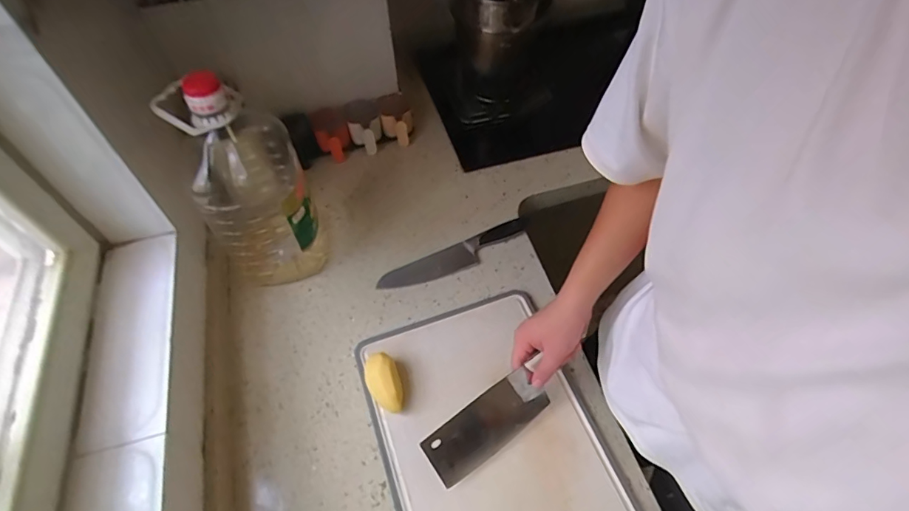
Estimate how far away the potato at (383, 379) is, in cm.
67.6
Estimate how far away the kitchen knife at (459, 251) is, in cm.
81.9
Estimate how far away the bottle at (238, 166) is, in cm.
70.1
